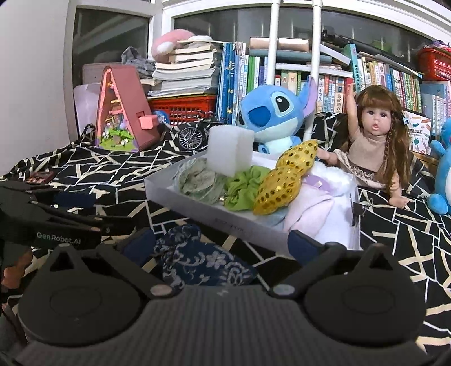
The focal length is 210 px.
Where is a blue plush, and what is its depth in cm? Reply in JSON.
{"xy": [271, 111], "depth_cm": 38.0}
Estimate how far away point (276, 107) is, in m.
0.378
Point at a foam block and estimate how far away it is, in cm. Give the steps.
Location: (229, 150)
Edge pixels: (227, 175), (232, 125)
Span in the image = sqrt((232 - 227)^2 + (175 - 125)^2) = 50 px
True span: about 6.9 cm
Distance from the camera = focal length * true span / span in the image = 210 * 6.9 / 50 = 29.0 cm
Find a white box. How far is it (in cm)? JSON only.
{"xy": [241, 225], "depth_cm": 23.0}
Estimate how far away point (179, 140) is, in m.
0.536
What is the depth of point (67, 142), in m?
0.516
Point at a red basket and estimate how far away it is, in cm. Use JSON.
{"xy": [182, 109], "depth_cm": 57.2}
